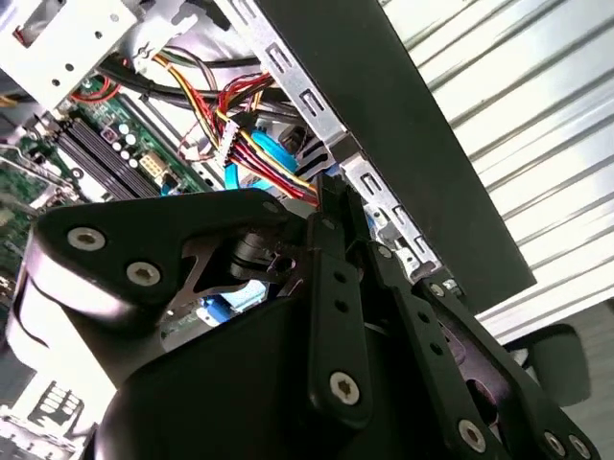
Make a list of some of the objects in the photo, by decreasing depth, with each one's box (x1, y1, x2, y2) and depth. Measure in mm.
1. green motherboard: [0, 80, 211, 278], 322 mm
2. black RAM module: [56, 118, 159, 200], 321 mm

